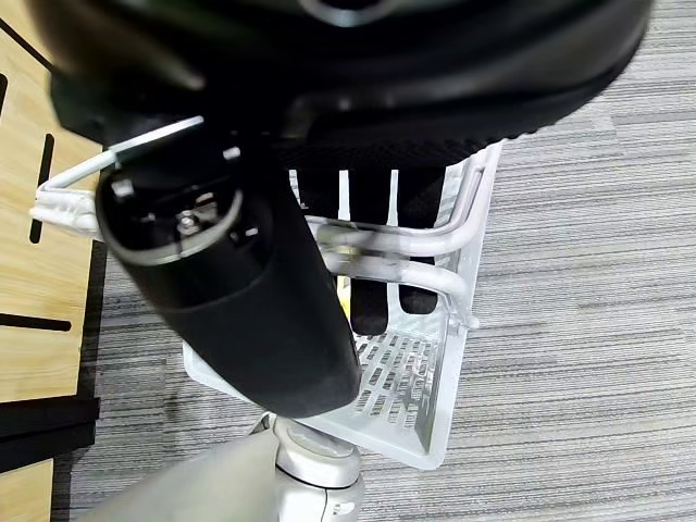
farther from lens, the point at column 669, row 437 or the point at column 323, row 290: the point at column 669, row 437
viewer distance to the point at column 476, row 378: 0.604 m
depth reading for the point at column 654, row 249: 0.643 m
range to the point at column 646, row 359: 0.593 m
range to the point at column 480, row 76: 0.045 m
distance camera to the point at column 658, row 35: 0.775 m
